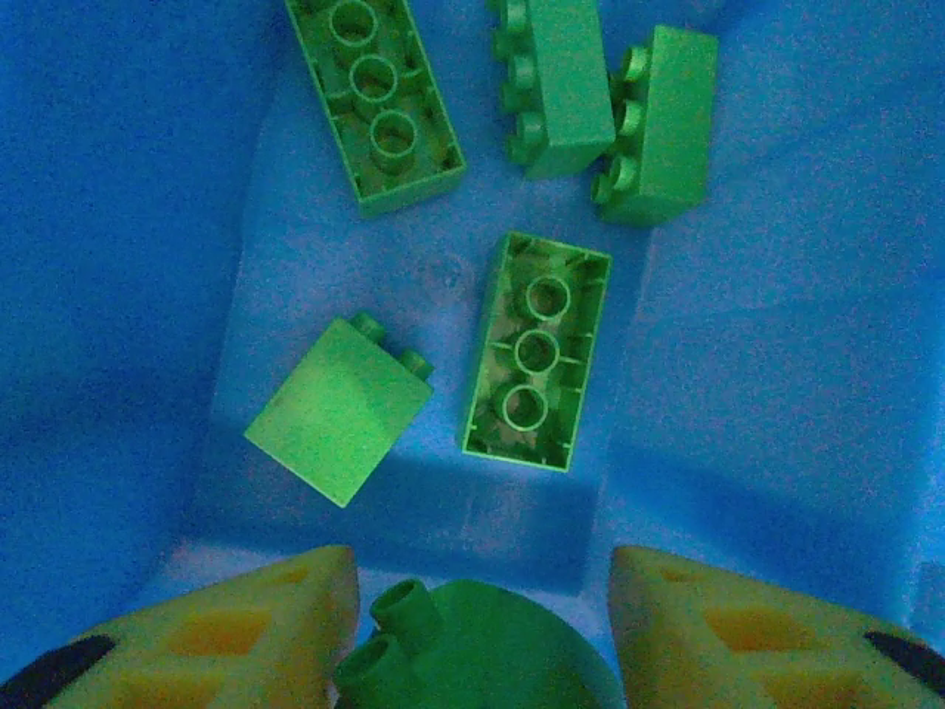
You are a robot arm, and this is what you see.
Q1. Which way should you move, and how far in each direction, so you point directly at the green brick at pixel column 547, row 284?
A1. 20 mm right / 16 mm up

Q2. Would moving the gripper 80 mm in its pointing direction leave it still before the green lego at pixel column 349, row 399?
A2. nope

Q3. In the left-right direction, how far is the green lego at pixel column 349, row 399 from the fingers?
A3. 33 mm left

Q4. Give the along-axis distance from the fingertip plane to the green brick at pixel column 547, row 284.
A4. 96 mm

